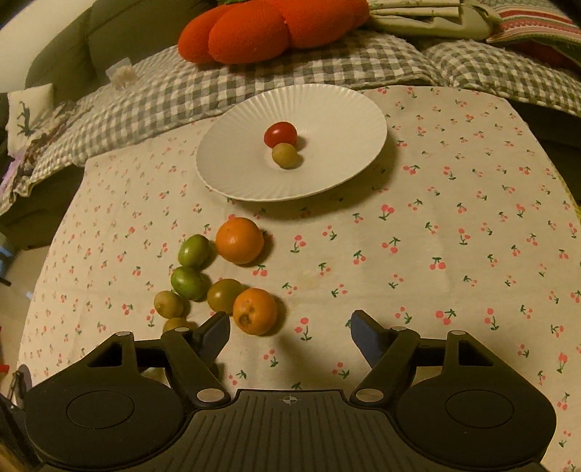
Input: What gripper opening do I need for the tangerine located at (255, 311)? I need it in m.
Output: 0.03m.
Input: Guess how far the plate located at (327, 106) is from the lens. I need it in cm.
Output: 30cm.
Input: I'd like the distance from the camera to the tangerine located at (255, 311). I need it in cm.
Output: 19cm.
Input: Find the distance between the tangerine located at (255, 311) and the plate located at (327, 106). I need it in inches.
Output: 10in.
